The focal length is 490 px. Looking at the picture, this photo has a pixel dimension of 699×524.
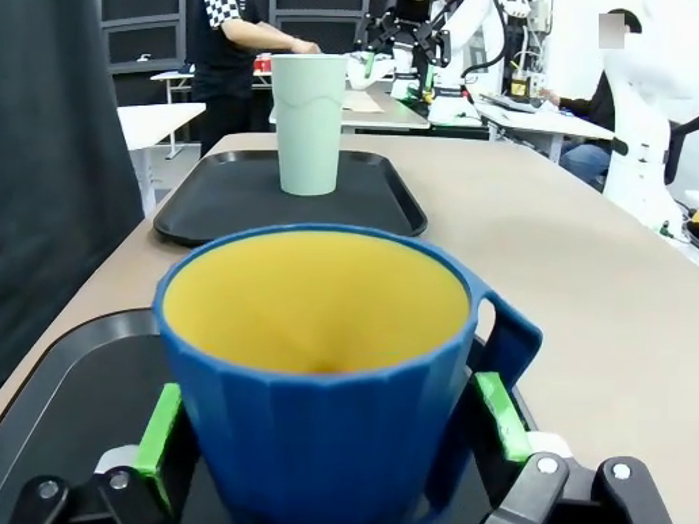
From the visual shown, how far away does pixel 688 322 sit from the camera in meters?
0.328

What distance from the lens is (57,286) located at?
1.132 feet

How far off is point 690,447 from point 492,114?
6.208 ft

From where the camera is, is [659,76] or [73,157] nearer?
[73,157]

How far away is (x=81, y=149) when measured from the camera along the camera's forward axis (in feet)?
1.211

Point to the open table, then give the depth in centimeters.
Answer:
[631,274], 40.6 centimeters

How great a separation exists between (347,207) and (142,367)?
0.310 m

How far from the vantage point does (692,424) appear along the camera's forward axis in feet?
0.739

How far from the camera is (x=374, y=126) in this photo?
5.616ft

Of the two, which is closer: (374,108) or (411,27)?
(411,27)

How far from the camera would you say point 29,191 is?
31.0 cm

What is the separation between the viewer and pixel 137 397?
237mm

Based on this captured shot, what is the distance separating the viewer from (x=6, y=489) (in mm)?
166

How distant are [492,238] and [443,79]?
59.82 inches

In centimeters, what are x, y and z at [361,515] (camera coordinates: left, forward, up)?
(-0.3, 10.7, -6.1)

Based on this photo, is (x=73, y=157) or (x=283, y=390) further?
(x=73, y=157)

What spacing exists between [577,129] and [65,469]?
215.3 centimetres

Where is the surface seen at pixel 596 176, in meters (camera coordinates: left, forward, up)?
(-1.027, 1.839, 0.349)

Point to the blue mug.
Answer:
[321, 383]
